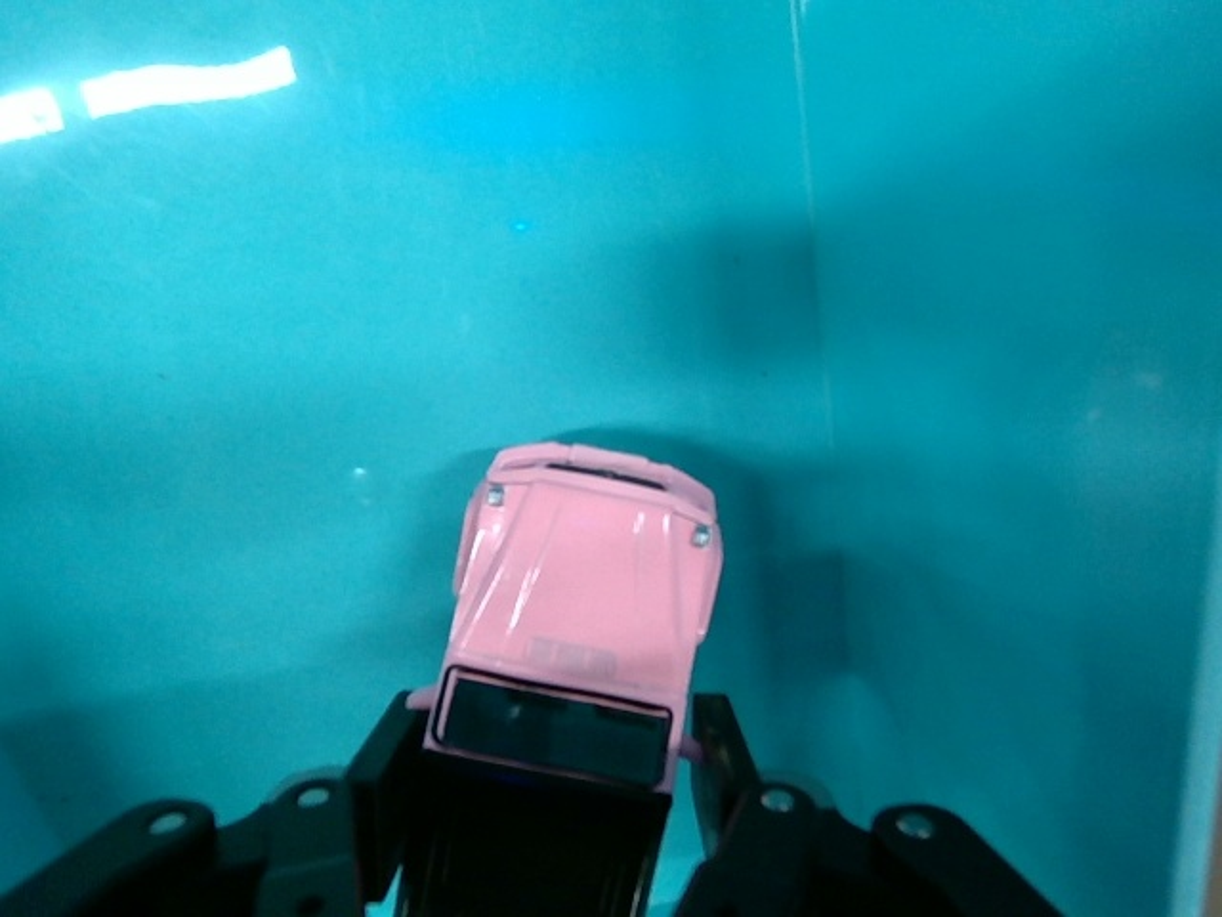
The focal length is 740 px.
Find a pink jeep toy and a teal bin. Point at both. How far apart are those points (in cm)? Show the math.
Pink jeep toy: pixel (587, 572), depth: about 13.8 cm
Teal bin: pixel (871, 266), depth: about 14.7 cm
Gap across the image: about 8.2 cm
Depth gap = 14.7 - 13.8 = 0.9 cm
Straight-line distance = sqrt(gap across the image^2 + depth gap^2) = sqrt(8.2^2 + 0.9^2) = 8.2 cm
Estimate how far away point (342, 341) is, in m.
0.164
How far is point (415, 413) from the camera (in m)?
0.171
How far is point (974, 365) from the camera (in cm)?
12.2
